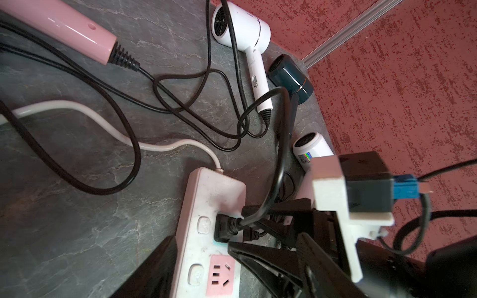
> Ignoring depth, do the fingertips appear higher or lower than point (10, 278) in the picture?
higher
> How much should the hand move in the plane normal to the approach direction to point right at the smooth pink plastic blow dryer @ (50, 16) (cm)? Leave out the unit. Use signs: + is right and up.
[-16.3, 11.9]
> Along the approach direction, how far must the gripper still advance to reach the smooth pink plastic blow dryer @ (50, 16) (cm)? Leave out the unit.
11.7
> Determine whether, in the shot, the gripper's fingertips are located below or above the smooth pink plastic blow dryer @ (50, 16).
below
